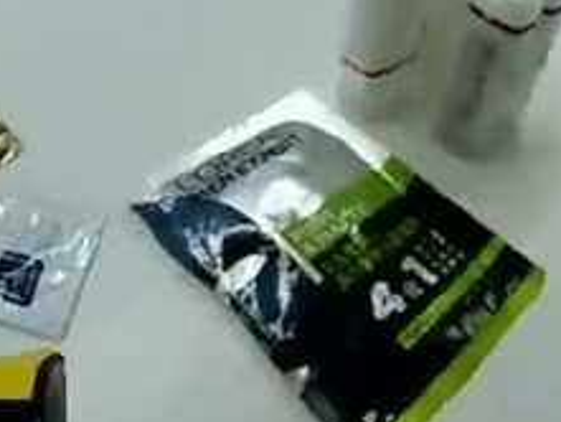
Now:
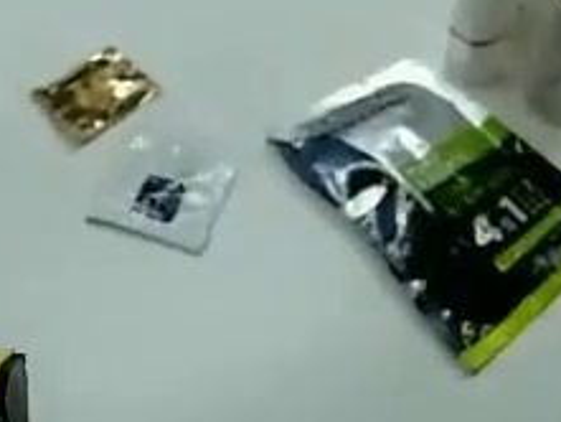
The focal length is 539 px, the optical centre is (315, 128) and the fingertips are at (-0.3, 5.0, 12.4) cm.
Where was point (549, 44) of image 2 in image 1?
[458, 69]
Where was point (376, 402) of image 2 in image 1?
out of view
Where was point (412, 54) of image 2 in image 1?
[302, 86]
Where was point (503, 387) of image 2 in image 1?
out of view
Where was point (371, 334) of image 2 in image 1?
out of view
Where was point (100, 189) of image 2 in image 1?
out of view
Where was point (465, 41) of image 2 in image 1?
[360, 72]
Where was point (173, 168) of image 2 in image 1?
[31, 241]
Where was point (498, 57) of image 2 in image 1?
[399, 85]
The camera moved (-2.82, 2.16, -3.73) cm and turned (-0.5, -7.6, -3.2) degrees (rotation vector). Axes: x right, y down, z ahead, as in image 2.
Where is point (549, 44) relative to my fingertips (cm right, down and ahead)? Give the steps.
In image 1: (458, 69)
Lens distortion: too large to triangulate
Estimated depth ≈ 27.1 cm
Right of the camera ≈ 12.7 cm
Down from the camera ≈ -4.5 cm
From the fingertips = (right, down, depth) - fingertips = (12.7, -4.5, 27.1) - (-0.3, 5.0, 12.4) = (13.0, -9.5, 14.7) cm
Between the fingers? no
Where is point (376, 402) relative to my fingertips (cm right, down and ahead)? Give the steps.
In image 1: out of view, so can't triangulate
Estimated depth ≈ 18.6 cm
Right of the camera ≈ 2.3 cm
Down from the camera ≈ 10.5 cm
From the fingertips = (right, down, depth) - fingertips = (2.3, 10.5, 18.6) - (-0.3, 5.0, 12.4) = (2.6, 5.5, 6.2) cm
Between the fingers? no
